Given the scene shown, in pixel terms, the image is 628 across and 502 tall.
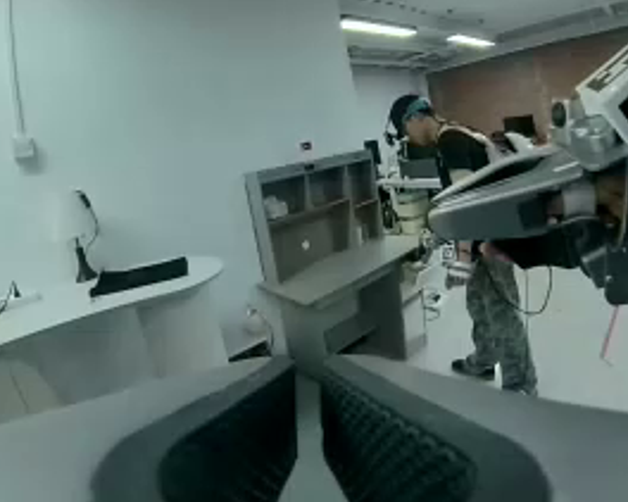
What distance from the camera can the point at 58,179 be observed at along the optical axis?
49.84 inches

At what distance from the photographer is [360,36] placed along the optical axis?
3414 millimetres

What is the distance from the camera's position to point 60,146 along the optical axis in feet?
4.090

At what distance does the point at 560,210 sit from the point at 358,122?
7.374 feet

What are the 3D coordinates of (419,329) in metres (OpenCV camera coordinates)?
(0.662, 0.504, 2.236)

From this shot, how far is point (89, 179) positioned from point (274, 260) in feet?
3.203

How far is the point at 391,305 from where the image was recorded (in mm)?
2109

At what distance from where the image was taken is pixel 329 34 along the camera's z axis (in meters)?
2.037

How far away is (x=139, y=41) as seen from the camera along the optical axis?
1361 millimetres

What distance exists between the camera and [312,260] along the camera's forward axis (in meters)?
2.100

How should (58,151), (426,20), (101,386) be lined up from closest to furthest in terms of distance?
1. (58,151)
2. (101,386)
3. (426,20)

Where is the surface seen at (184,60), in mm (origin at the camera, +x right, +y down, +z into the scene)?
(-631, -903, 1507)

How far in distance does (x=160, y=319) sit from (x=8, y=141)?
94.5 cm

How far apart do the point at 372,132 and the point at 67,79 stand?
3.365m

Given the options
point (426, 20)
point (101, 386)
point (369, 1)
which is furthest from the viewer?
point (426, 20)

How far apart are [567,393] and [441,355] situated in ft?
2.521

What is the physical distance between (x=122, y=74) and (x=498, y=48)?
4.691 metres

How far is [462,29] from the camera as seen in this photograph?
3.975 meters

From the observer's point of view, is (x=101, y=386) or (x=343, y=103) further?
(x=343, y=103)

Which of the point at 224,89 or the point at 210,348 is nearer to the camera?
the point at 210,348

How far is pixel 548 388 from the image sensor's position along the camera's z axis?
5.535 feet

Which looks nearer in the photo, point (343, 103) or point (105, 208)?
point (105, 208)

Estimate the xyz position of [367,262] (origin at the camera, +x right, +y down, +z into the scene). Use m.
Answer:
(0.291, 0.068, 1.956)
